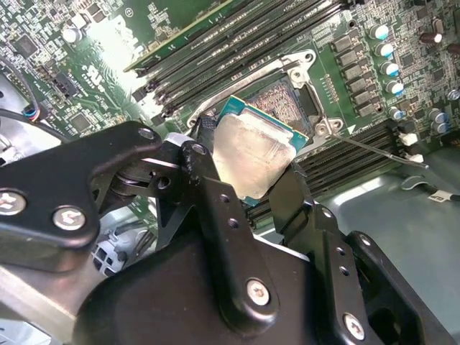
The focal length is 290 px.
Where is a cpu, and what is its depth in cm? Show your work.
Pixel: (253, 150)
Edges: (215, 131), (281, 172)
Size in the image = sqrt((281 - 215)**2 + (172 - 131)**2) = 78 px
Physical size ~ 4.1 cm
Distance from the camera = focal length * physical size / size in the image = 290 * 4.1 / 78 = 15.2 cm
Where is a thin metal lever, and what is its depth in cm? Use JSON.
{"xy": [381, 152], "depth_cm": 22.4}
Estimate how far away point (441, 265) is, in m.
0.17
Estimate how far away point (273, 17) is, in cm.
17.8
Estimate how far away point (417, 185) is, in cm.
21.8
